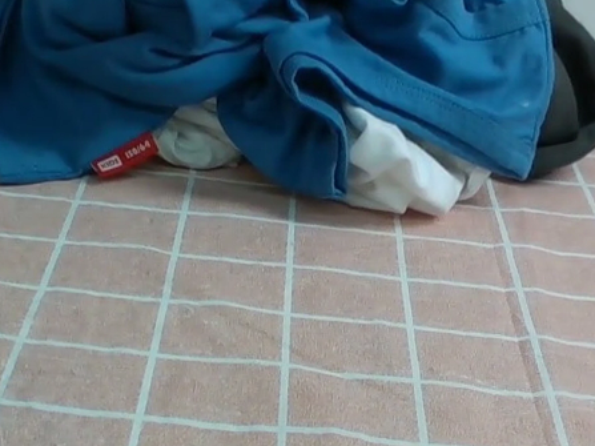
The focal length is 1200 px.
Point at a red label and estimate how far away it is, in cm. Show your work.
Pixel: (133, 153)
Endpoints: (97, 172), (156, 143)
Size in the image = √((156 − 97)² + (172 − 143)²) = 66 px
Actual size ≈ 3.1 cm
Distance = focal length × actual size ÷ size in the image = 1200 × 3.1 ÷ 66 = 56.4 cm
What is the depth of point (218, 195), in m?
0.554
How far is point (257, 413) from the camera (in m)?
0.412
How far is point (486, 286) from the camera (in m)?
0.504
